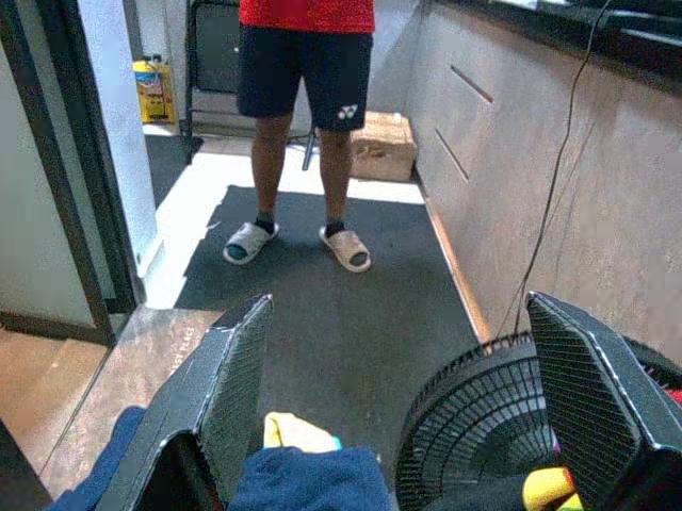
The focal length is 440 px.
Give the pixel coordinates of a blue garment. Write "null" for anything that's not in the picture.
(303, 479)
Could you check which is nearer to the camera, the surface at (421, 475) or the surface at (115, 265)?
The surface at (421, 475)
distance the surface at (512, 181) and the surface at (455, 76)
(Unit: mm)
624 mm
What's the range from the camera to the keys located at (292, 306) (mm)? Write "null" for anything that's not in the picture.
null
